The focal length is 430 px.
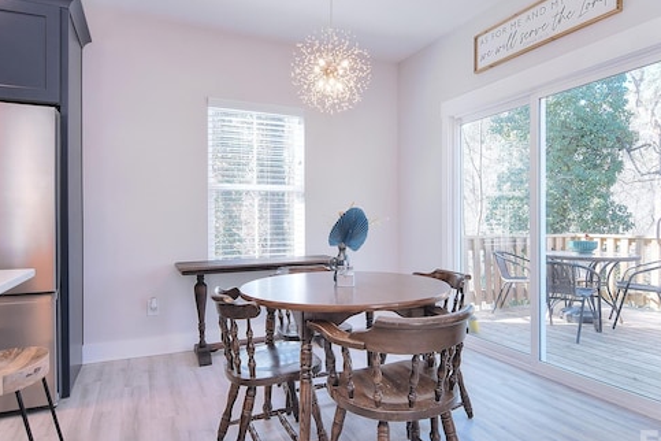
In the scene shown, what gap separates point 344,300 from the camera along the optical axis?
6.21ft

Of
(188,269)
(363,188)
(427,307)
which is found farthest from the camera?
(363,188)

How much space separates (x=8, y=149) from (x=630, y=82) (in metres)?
3.86

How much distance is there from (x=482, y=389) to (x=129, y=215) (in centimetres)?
311

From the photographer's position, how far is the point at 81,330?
3.45 m

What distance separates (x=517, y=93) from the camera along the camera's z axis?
3.35 meters

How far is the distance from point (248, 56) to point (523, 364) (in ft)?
11.9

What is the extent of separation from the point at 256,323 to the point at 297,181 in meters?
1.47

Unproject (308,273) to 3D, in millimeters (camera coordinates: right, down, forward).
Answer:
(-142, 347, 2863)

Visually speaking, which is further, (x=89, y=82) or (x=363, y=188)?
(x=363, y=188)

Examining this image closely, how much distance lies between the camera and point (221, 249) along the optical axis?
4.09 meters

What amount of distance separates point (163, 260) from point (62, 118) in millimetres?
1432

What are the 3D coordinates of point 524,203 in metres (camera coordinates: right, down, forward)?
(1.55, -0.14, 3.41)

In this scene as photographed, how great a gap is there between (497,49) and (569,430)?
2.80m

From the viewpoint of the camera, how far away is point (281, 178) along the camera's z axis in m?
4.32

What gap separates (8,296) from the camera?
8.83 feet

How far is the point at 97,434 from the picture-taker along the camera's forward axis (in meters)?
2.40

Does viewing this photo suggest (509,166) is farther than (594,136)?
Yes

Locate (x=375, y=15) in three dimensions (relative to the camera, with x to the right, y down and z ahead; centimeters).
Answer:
(39, -177, 372)

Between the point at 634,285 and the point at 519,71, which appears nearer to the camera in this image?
the point at 634,285

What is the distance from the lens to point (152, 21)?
12.5 ft

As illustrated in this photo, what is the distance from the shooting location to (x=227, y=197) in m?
4.12

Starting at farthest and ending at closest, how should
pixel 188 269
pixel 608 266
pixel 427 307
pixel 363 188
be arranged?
1. pixel 363 188
2. pixel 188 269
3. pixel 608 266
4. pixel 427 307
